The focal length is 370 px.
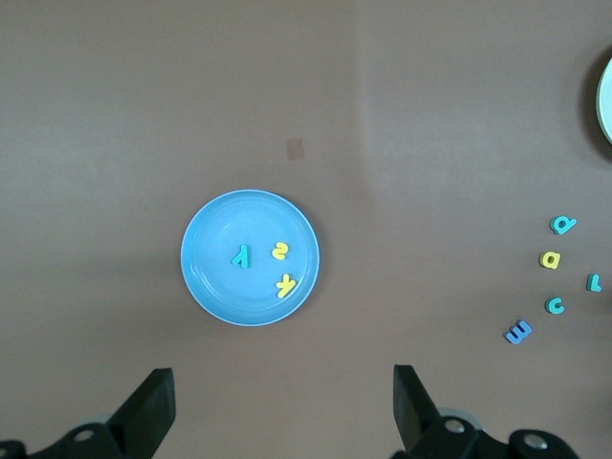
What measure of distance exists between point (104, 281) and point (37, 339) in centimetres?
14.0

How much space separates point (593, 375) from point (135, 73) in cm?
82.9

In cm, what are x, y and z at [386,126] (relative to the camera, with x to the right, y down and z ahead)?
(11.3, -15.5, 53.6)

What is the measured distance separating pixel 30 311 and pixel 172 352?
8.78 inches

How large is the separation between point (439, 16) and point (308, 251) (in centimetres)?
38.4

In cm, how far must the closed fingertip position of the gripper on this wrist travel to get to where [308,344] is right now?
41.6

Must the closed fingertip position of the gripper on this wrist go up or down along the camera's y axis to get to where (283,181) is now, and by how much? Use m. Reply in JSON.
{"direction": "up", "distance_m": 0.139}

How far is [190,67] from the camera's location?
1.720 ft

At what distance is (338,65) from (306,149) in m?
0.127

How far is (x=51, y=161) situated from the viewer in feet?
1.754

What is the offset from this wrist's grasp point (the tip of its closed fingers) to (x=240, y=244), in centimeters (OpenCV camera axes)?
(-9.1, -4.7, 38.2)

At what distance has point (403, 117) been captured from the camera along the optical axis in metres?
0.535

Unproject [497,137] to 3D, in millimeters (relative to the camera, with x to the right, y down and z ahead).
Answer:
(277, -142, 540)

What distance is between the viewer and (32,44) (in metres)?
0.518

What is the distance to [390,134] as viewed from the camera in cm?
53.7

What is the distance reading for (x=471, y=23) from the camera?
523mm

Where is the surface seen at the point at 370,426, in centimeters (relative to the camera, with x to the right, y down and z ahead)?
(9.7, 30.3, 58.0)

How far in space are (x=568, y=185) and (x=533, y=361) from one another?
0.907 ft

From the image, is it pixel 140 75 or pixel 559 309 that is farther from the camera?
pixel 559 309

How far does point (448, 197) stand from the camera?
1.797ft

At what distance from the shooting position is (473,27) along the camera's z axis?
524mm

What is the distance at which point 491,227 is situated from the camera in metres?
0.552

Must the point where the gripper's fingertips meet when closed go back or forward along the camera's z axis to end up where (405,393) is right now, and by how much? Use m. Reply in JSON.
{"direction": "back", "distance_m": 0.037}
